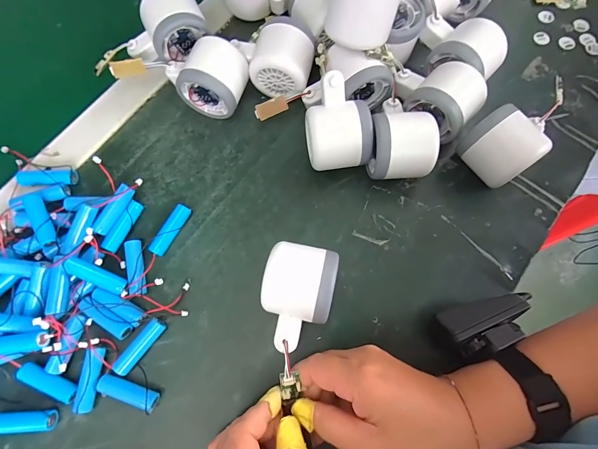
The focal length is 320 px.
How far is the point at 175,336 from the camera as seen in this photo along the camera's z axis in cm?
28.6

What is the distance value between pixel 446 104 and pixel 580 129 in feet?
0.55

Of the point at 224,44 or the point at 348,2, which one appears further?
the point at 224,44

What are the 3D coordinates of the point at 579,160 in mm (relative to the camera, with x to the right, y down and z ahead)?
(280, -64, 320)

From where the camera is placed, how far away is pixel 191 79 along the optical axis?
296 mm

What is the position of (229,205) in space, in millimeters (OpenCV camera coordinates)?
(-68, -19, 317)

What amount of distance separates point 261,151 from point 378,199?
130 millimetres

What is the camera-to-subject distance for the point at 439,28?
31.2 cm

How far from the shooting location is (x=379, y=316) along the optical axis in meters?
0.29

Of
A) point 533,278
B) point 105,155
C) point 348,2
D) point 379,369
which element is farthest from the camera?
point 533,278

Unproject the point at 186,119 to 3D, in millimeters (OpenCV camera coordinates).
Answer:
(-120, -112, 343)

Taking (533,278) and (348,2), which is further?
(533,278)

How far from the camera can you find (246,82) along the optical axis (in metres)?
0.32

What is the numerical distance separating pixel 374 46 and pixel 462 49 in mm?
84

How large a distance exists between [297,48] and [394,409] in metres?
0.31

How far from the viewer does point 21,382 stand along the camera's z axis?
0.859ft

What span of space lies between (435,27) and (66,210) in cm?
39.5

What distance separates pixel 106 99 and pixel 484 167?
1.263 feet

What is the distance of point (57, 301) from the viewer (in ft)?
0.88

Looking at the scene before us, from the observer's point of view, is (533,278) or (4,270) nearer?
(4,270)

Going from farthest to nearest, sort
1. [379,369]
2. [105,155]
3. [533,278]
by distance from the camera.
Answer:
[533,278], [105,155], [379,369]

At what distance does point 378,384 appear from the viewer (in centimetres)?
20.9

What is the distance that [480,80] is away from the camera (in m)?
0.29
